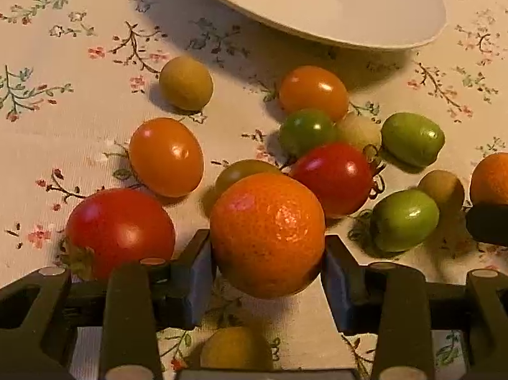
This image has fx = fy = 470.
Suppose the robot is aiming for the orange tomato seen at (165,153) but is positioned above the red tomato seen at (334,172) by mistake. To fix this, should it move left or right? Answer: Left.
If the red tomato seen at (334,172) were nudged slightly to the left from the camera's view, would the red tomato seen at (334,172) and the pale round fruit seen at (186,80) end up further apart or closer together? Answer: Closer together.
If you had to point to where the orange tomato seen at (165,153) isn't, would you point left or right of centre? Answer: Right.
